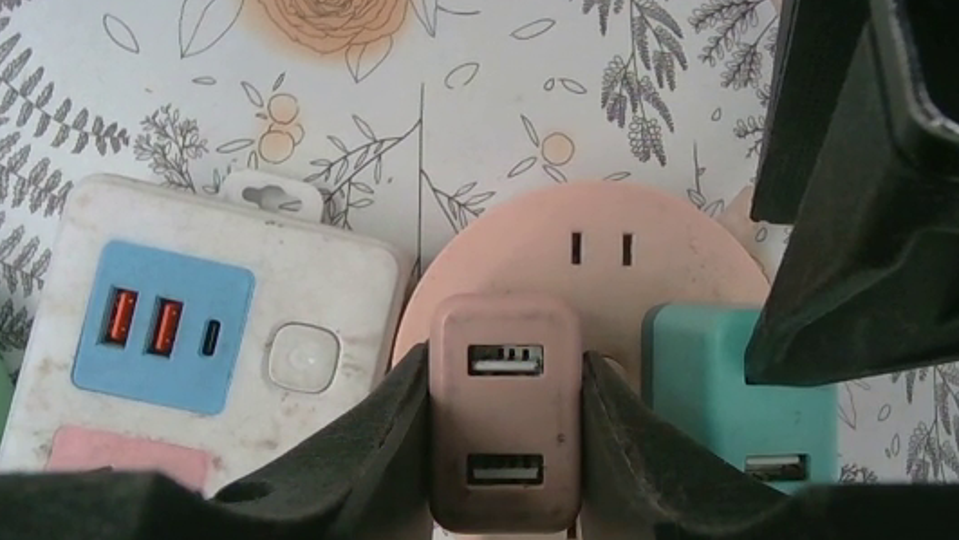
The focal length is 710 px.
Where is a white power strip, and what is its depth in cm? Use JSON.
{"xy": [208, 331], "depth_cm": 16.0}
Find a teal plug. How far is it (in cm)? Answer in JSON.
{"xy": [773, 434], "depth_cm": 12.8}
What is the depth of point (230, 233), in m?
0.161
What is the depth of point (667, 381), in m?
0.152
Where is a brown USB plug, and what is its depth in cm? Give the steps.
Position in the image: (504, 349)
Edges: (506, 295), (506, 531)
Size in the image = 531 - 295 = 236 px
Real size ~ 3.9 cm
Distance = focal length * real size / size in the image = 710 * 3.9 / 236 = 11.7 cm
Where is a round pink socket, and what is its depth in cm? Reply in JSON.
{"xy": [620, 250], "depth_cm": 17.2}
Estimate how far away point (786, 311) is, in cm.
10.3
